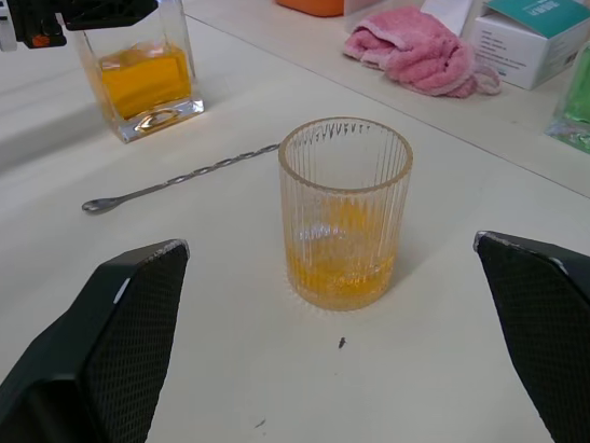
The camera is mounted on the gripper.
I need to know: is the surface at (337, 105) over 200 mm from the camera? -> Yes
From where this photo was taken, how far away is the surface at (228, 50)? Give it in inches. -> 21.2 in
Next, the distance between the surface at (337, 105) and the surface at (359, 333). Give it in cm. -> 26.1 cm
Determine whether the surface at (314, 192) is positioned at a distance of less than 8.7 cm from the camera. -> No
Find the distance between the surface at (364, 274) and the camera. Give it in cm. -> 23.2 cm
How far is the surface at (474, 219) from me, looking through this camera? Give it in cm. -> 30.6 cm
